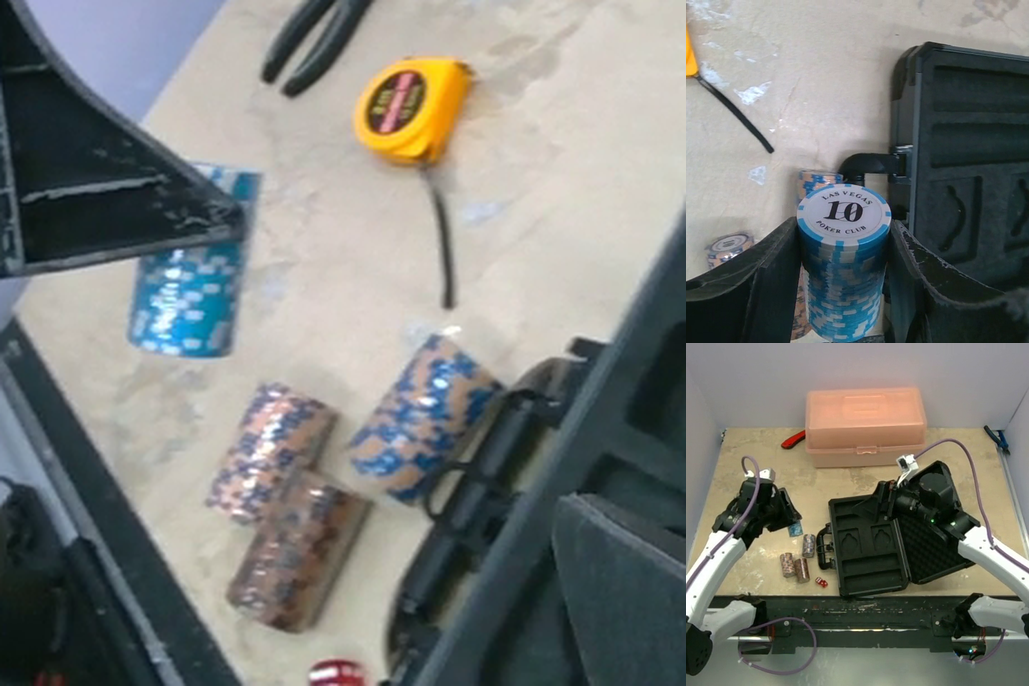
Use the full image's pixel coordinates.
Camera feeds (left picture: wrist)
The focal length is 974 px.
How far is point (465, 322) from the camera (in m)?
0.460
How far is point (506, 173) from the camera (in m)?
0.480
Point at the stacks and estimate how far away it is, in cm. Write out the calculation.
Pixel: (298, 548)
Endpoints: (262, 624), (333, 484)
Span in pixels = √((333 - 262)² + (624 - 484)²) = 157 px
Real span ≈ 6.8 cm
Depth = focal length · real span / span in pixels = 974 · 6.8 / 157 = 42.2 cm
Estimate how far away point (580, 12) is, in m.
0.491
